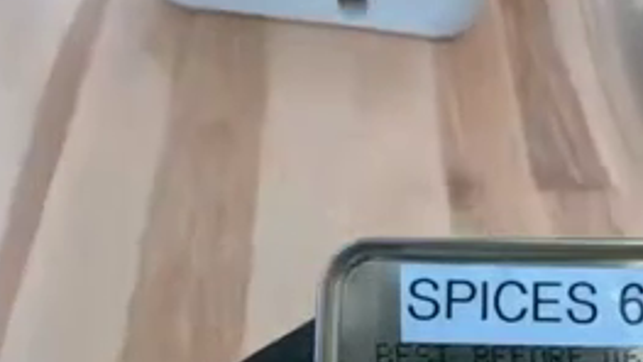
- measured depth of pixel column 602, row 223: 0.36m
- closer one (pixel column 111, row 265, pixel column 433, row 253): Pixel column 433, row 253
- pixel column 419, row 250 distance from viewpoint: 0.09m
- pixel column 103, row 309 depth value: 0.34m
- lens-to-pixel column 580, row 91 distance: 0.42m
